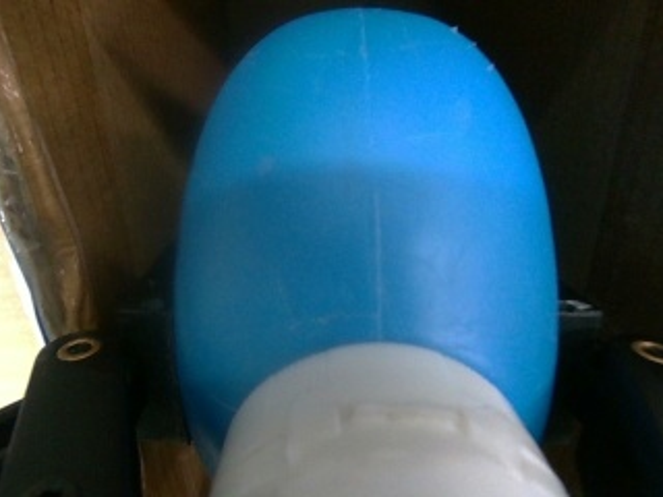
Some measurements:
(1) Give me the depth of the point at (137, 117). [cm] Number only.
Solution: 7.7
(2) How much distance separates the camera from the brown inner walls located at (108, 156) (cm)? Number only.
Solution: 7.0
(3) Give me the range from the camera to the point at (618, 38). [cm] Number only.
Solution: 8.6
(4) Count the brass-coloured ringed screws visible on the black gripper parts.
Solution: Two
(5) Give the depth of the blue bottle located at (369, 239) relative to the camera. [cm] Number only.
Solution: 6.4
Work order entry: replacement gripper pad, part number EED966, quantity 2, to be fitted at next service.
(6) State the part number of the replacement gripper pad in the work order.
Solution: EED966
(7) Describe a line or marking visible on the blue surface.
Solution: A thin, pale seam line runs down the middle of the blue surface, with some light scuffs around it.
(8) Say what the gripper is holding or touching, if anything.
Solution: The gripper appears to have a blue plastic bottle with a white cap between its fingers.
